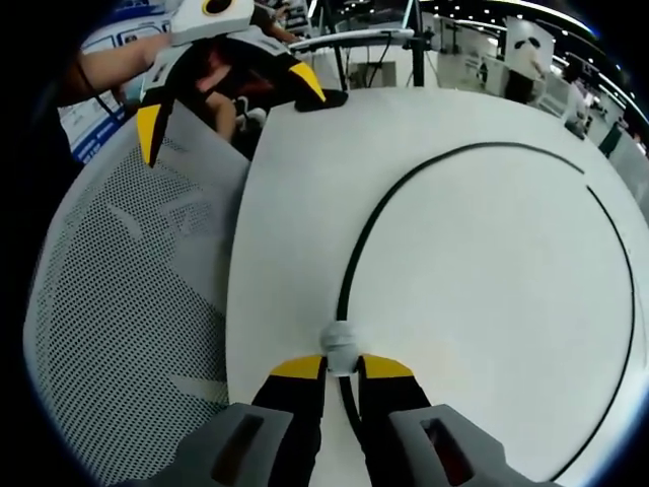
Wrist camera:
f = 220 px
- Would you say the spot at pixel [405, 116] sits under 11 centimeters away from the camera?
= No
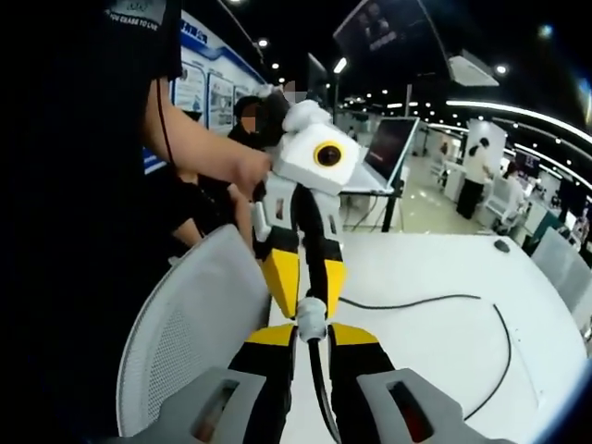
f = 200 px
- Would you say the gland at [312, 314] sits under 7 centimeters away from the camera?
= No
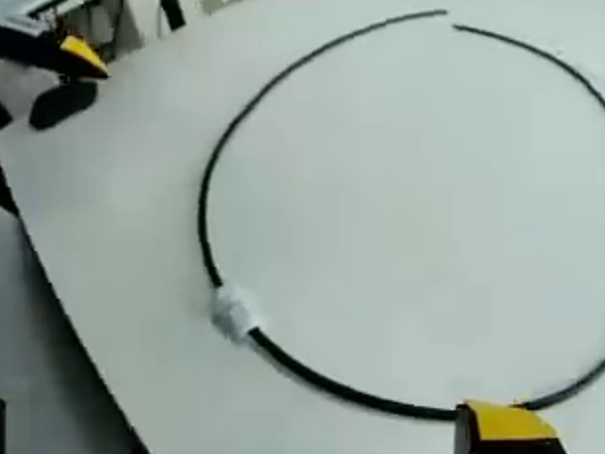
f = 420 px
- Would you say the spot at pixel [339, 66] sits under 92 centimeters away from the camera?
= Yes
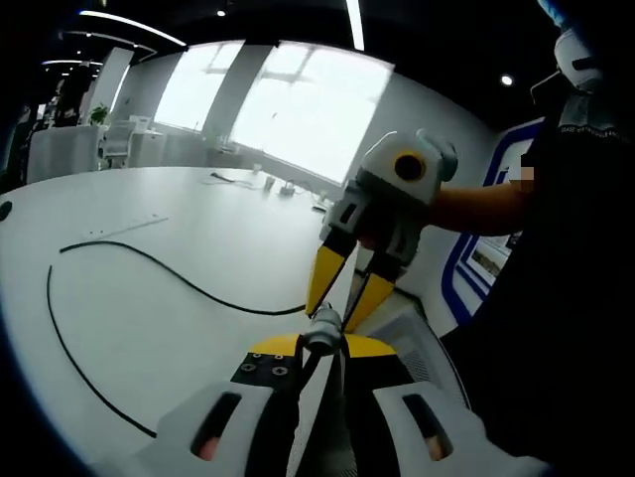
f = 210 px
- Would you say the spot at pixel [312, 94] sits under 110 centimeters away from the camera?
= No
